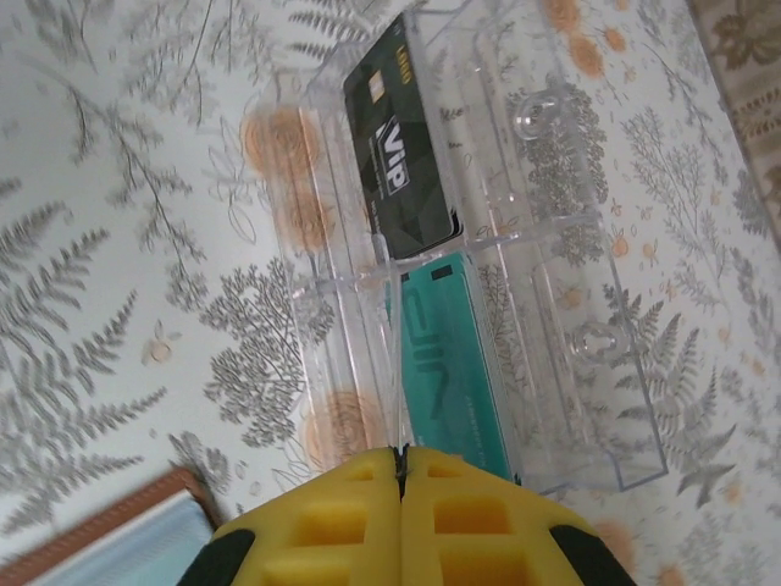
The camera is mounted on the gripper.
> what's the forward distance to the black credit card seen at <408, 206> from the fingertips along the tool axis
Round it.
About 12 cm
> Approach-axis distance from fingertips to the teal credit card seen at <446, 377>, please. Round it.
About 9 cm
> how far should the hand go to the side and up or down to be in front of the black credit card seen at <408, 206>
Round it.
Right by 1 cm, then up by 2 cm
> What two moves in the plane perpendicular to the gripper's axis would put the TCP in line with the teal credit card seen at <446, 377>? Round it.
Right by 2 cm, then down by 4 cm
